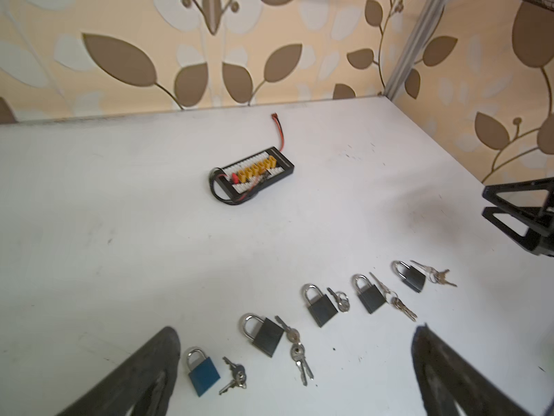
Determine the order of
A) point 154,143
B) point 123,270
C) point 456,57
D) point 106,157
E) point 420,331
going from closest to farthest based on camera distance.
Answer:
point 420,331, point 123,270, point 106,157, point 154,143, point 456,57

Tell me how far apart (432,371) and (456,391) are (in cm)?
1.1

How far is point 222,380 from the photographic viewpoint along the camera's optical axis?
0.26 metres

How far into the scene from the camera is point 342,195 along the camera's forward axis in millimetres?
452

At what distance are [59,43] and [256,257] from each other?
0.46m

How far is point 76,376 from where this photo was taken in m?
0.25

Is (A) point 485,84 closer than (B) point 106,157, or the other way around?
(B) point 106,157

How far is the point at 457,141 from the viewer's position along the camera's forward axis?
0.65 meters

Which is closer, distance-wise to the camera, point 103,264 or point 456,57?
point 103,264

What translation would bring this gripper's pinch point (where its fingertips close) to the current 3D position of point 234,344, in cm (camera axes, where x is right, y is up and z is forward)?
(-5.7, -10.1, 18.8)

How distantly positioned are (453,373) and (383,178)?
0.49 metres

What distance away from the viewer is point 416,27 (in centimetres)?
64.9

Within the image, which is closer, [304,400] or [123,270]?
[304,400]

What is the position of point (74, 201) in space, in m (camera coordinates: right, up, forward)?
(-0.294, 0.009, 0.367)

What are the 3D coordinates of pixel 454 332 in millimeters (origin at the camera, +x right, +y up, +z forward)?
(265, -173, 321)

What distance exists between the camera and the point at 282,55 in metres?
0.57

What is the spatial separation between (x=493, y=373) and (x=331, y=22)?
0.71m

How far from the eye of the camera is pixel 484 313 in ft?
1.13

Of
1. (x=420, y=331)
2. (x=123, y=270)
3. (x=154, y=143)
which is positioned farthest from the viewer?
(x=154, y=143)

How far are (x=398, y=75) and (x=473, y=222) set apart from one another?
0.52 m

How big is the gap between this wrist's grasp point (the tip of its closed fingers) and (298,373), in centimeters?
22.1

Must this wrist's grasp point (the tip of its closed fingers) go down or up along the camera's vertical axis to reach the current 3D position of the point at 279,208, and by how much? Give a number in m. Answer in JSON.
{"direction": "up", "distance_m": 0.050}

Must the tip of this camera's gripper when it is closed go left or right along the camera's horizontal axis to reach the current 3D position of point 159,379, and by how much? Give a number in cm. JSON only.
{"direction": "left", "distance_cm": 4.9}

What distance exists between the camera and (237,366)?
0.877 ft

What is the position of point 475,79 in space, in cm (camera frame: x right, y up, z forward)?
(53.6, 32.4, 57.5)

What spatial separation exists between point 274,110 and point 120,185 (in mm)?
374

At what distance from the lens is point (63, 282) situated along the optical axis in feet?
0.98
